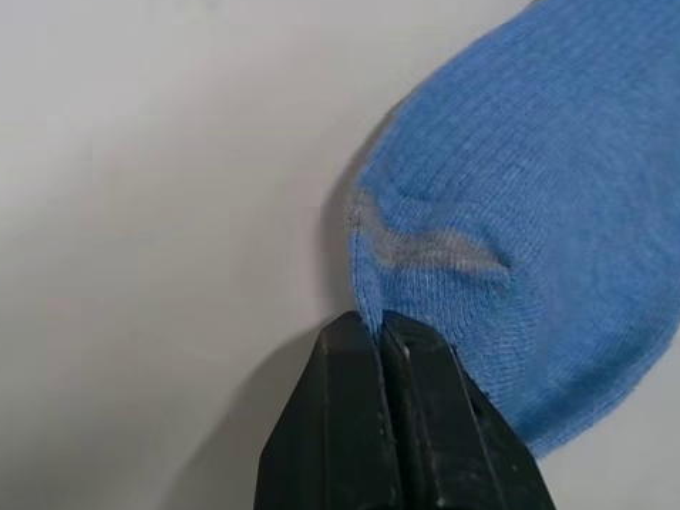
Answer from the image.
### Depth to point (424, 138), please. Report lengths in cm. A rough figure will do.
Roughly 11cm

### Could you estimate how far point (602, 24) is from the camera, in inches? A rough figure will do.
Roughly 5in

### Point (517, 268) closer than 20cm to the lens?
Yes

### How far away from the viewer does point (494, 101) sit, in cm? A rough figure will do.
Roughly 12cm

